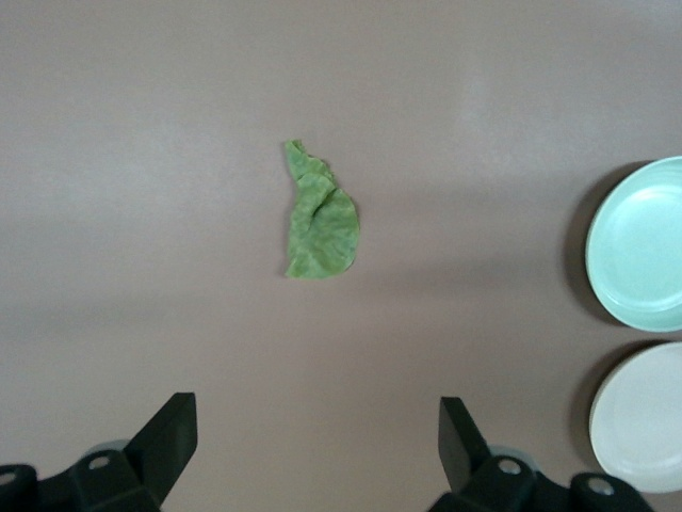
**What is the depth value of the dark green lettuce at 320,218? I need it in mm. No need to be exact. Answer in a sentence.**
Along the camera's viewing axis, the dark green lettuce at 320,218 is 440 mm out.

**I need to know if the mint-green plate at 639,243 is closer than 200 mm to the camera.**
no

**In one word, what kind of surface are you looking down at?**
Tabletop

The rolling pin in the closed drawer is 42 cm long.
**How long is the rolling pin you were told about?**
The rolling pin is 42 cm long.

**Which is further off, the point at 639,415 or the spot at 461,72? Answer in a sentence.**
Of the two, the point at 639,415 and the spot at 461,72, the farther is the point at 639,415.

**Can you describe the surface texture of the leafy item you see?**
It looks wrinkled and veined, with a fold along one side.

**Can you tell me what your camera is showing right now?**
A green leaf lies on a plain pinkish-beige surface, with a mint-green dish and a white dish at the right edge and two black gripper fingers at the bottom.

